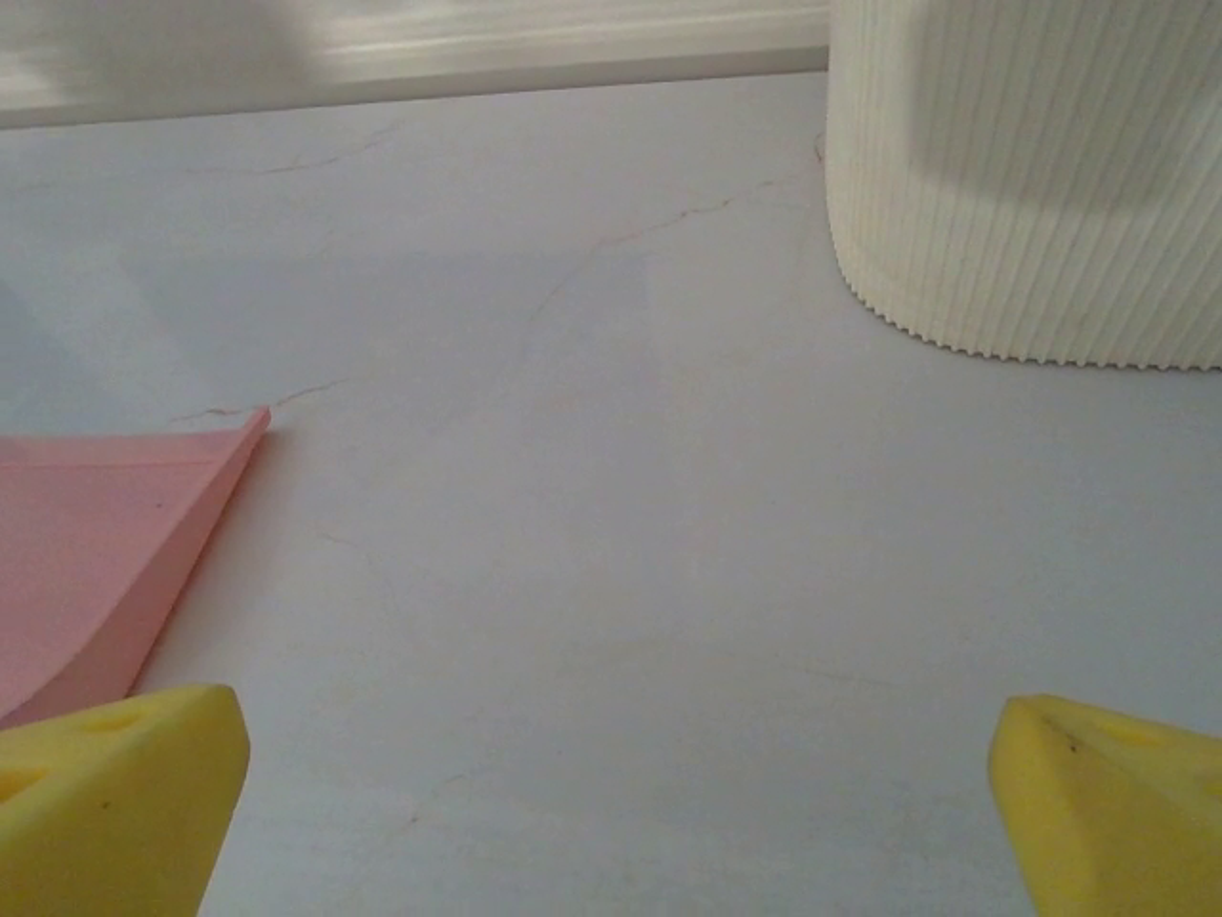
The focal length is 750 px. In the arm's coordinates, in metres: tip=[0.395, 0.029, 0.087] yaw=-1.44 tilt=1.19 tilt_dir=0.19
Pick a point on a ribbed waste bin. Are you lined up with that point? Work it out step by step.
Ribbed waste bin: at (1032, 174)
Spot straight below the gripper: (662, 868)
Offset right in the picture ≈ 0.101 m
Offset up in the picture ≈ 0.137 m
Picture right, in the arm's axes = (cos(yaw), sin(yaw)) = (cos(-1.44), sin(-1.44)) = (0.130, -0.991)
Picture up, in the arm's axes = (-sin(yaw), cos(yaw)) = (0.991, 0.130)
Move = offset right × picture right + offset up × picture up = 0.101 × (0.130, -0.991) + 0.137 × (0.991, 0.130) = (0.149, -0.082) m
Goal = tip + move = (0.395, 0.029) + (0.149, -0.082) = (0.544, -0.053) m
Distance to move = √(0.149² + (-0.082)²) = 0.170 m
Lined up (within 0.02 m)? 0.170 ≥ 0.02, so no
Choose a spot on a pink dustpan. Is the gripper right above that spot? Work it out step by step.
Pink dustpan: at (96, 554)
Spot straight below the gripper: (662, 868)
Offset right in the picture ≈ -0.166 m
Offset up in the picture ≈ 0.086 m
Picture right, in the arm's axes = (cos(yaw), sin(yaw)) = (cos(-1.44), sin(-1.44)) = (0.130, -0.991)
Picture up, in the arm's axes = (-sin(yaw), cos(yaw)) = (0.991, 0.130)
Move = offset right × picture right + offset up × picture up = -0.166 × (0.130, -0.991) + 0.086 × (0.991, 0.130) = (0.064, 0.176) m
Goal = tip + move = (0.395, 0.029) + (0.064, 0.176) = (0.459, 0.205) m
Distance to move = √(0.064² + 0.176²) = 0.187 m
Lined up (within 0.02 m)? 0.187 ≥ 0.02, so no
